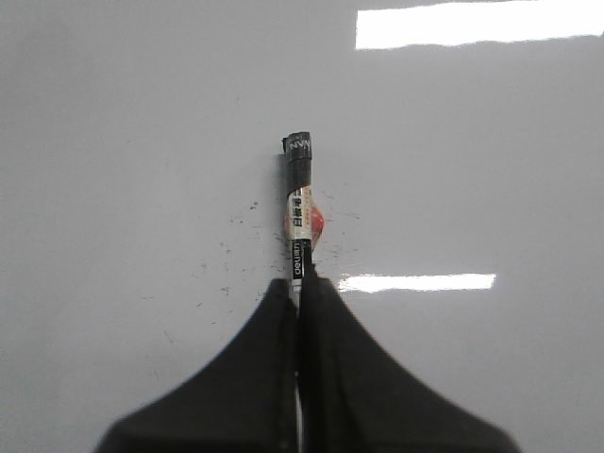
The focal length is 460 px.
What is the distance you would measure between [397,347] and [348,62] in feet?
0.74

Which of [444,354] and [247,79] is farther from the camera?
[247,79]

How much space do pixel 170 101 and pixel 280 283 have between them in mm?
292

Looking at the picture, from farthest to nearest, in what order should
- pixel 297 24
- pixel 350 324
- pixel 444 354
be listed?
pixel 297 24
pixel 444 354
pixel 350 324

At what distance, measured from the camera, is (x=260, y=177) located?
361mm

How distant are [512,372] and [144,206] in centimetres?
29.5

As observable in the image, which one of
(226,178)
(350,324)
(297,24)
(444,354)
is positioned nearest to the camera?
(350,324)

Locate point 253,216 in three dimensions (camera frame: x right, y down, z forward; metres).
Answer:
(-0.038, 0.008, 0.354)

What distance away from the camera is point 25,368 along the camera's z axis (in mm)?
331

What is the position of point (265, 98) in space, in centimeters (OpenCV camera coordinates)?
(-3.0, -8.7, 37.5)

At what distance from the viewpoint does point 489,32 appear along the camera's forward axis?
0.39 m

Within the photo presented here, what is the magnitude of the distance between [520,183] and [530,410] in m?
0.16

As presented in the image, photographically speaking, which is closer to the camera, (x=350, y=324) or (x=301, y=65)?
(x=350, y=324)

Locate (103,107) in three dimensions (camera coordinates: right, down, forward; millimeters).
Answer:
(-160, -79, 374)

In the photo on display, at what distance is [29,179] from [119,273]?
0.10 meters

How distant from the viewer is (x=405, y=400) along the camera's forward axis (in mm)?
68

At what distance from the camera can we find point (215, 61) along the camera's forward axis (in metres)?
0.38

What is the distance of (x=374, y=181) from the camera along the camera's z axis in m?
0.36

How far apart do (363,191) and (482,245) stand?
0.10 m

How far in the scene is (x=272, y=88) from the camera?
0.38 meters

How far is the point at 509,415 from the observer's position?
322mm

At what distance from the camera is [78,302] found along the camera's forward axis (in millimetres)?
341

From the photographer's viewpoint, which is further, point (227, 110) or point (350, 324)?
point (227, 110)
